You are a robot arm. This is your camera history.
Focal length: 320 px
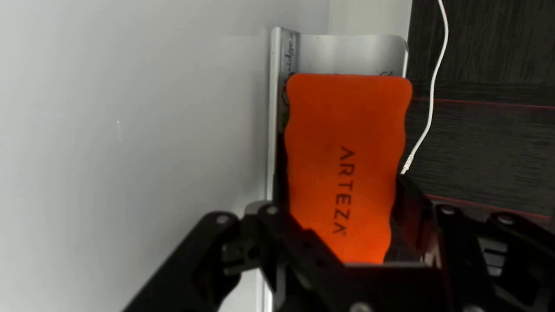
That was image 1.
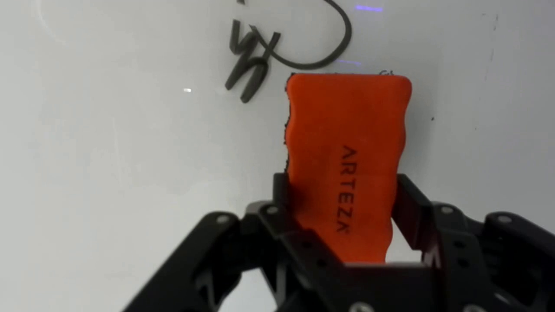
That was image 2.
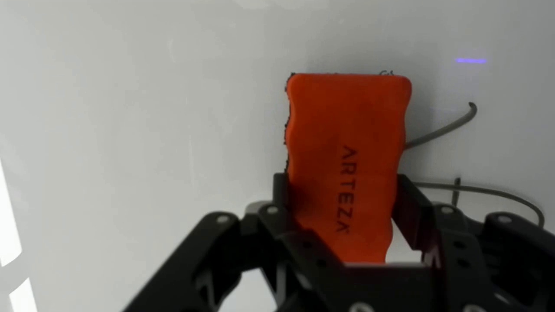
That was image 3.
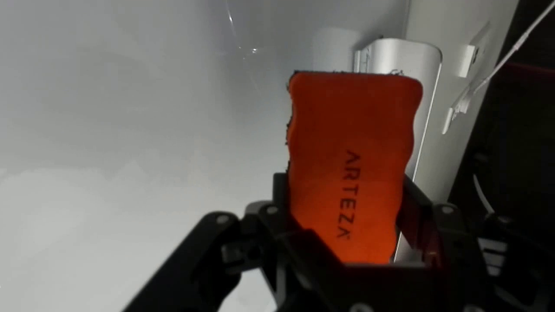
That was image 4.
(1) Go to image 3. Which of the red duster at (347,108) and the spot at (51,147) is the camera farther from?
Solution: The spot at (51,147).
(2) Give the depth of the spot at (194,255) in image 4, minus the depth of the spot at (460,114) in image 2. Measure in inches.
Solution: -5.3 inches.
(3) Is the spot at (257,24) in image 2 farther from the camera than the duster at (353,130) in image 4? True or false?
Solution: True.
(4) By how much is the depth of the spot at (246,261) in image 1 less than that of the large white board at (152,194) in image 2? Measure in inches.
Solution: 3.1 inches.
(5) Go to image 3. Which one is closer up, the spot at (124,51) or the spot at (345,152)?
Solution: The spot at (345,152).
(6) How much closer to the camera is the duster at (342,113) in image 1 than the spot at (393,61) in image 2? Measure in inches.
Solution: 2.3 inches.
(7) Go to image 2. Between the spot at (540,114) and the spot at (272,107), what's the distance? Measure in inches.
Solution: 8.3 inches.
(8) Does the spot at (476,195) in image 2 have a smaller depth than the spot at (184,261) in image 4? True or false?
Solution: False.
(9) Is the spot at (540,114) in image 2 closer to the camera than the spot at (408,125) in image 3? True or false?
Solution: False.
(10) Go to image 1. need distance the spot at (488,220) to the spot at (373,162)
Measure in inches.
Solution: 2.0 inches.
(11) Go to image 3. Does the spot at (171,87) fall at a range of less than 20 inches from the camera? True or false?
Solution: True.
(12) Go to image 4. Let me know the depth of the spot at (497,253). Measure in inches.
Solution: 4.5 inches.
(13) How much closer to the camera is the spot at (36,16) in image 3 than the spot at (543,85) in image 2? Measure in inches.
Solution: 2.1 inches.
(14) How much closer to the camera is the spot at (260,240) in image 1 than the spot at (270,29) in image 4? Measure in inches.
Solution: 3.3 inches.
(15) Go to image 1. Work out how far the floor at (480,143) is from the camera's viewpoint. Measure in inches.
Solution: 40.3 inches.
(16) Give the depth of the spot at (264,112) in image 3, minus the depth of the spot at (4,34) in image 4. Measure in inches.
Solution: 3.4 inches.
